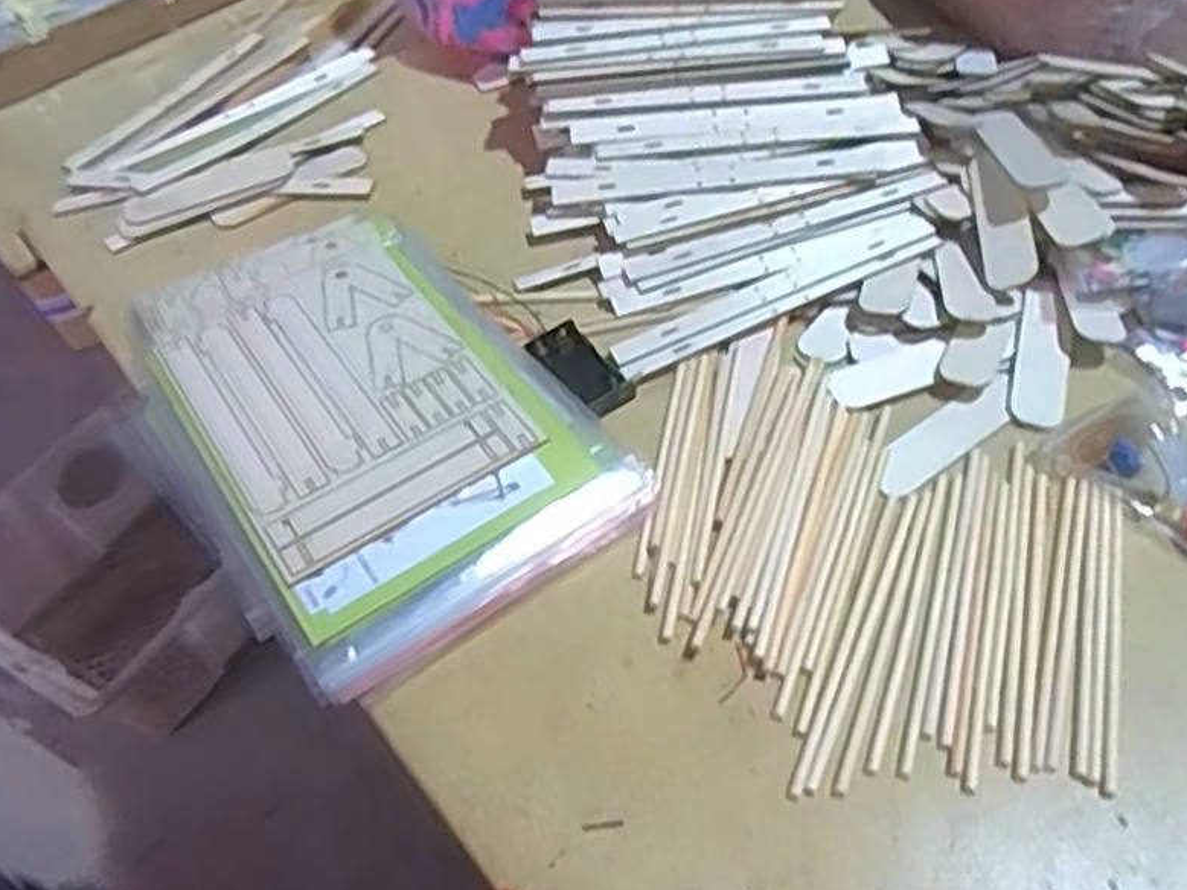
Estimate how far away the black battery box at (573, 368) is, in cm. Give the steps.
Edges: (544, 331), (622, 406)
True size ≈ 5.7 cm
Apparent size = √((622 − 544)² + (406 − 331)²) = 108 px
Focal length ≈ 930 px
Distance from the camera = focal length × true size / apparent size = 930 × 5.7 / 108 = 49.1 cm
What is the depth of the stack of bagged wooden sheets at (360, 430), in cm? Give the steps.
Edges: (260, 250), (490, 617)
True size ≈ 21.8 cm
Apparent size = √((490 − 260)² + (617 − 250)²) = 433 px
Distance from the camera = focal length × true size / apparent size = 930 × 21.8 / 433 = 46.8 cm
